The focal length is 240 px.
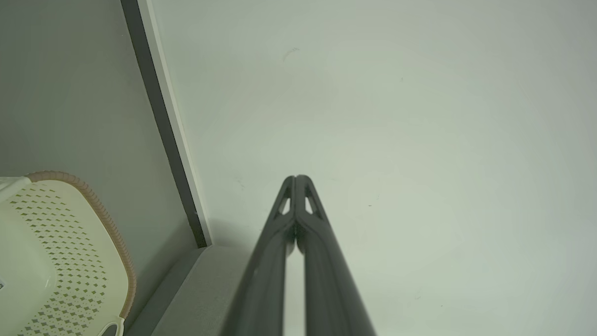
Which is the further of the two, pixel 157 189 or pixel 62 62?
pixel 157 189

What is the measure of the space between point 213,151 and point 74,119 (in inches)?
12.31

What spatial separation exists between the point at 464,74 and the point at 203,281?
0.749m

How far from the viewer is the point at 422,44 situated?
44.7cm

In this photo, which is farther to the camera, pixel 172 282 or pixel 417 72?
pixel 172 282

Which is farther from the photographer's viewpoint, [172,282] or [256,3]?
[172,282]

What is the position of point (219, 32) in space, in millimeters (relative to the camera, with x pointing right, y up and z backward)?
(-164, 282, -503)

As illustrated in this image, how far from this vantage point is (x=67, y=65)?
1.339 feet

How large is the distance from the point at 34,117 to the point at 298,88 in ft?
1.549

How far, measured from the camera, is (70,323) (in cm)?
35.2

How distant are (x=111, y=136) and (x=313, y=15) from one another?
49.8 centimetres

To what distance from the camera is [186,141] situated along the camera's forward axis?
67.8 centimetres

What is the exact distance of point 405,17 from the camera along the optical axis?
43.9 cm

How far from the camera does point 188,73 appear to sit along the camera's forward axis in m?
0.563

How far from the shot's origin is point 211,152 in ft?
2.256

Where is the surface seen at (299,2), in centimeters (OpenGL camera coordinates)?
(0.3, 31.2, -45.9)

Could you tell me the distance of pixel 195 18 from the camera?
48.9cm

